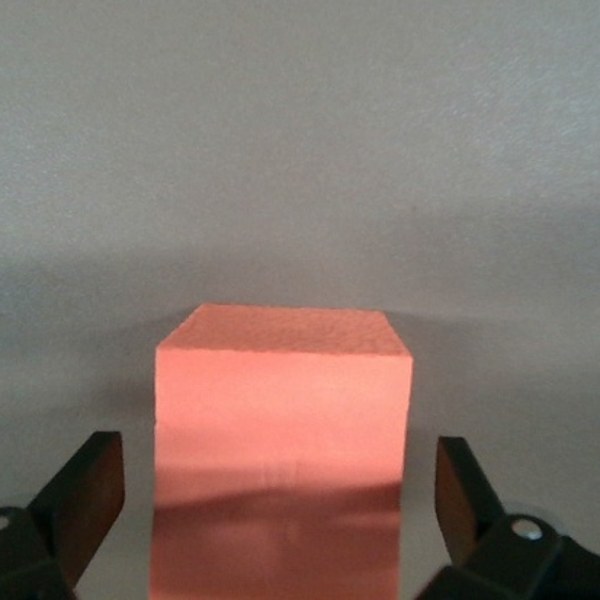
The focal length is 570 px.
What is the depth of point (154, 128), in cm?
17.7
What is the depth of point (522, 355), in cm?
18.4
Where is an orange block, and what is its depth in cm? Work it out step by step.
Pixel: (284, 403)
Edge pixels: (156, 451), (403, 458)
Apparent size = √((403 - 156)² + (458 - 451)²) = 247 px
Physical size ≈ 5.6 cm
Distance from the camera = focal length × physical size / apparent size = 570 × 5.6 / 247 = 12.9 cm
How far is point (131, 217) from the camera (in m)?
0.18
